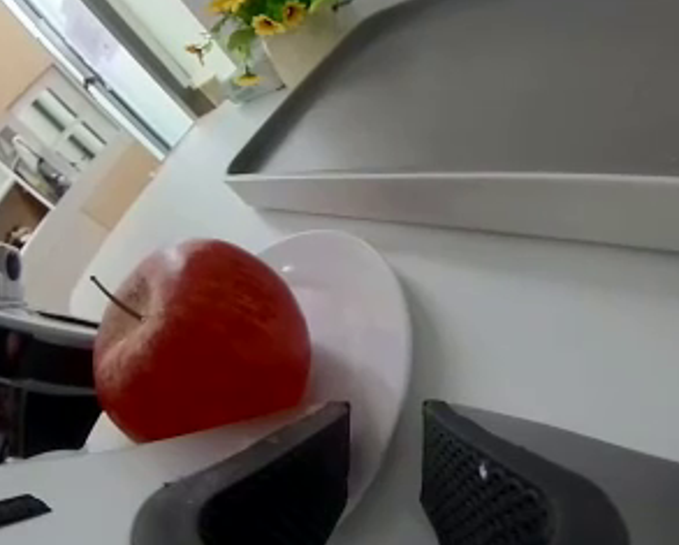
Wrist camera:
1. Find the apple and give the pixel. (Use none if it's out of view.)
[200, 339]
